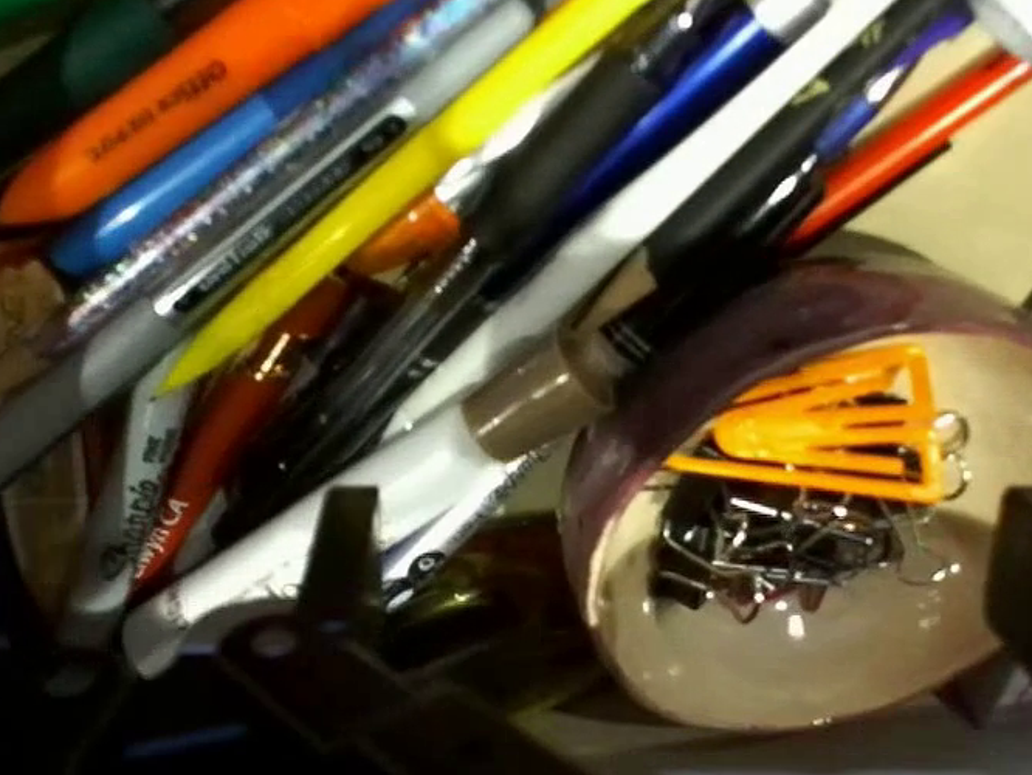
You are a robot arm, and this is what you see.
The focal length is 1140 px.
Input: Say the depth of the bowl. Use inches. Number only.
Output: 9.9
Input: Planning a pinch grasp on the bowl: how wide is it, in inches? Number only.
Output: 4.2
